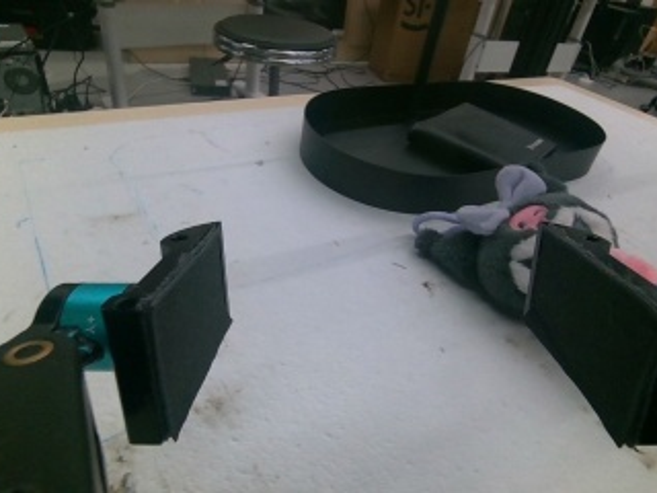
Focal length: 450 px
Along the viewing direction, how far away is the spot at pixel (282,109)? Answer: It's roughly 0.410 m from the lens.
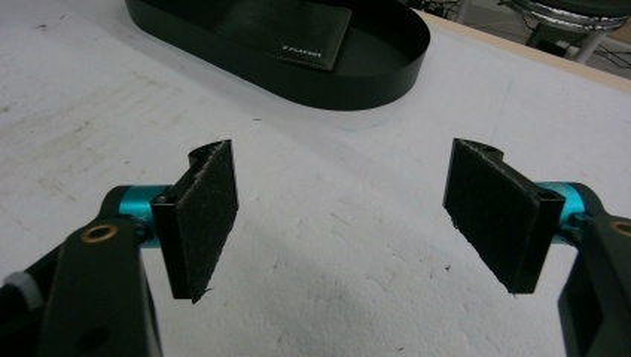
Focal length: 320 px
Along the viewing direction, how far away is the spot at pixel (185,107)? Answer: It's roughly 0.226 m from the lens.
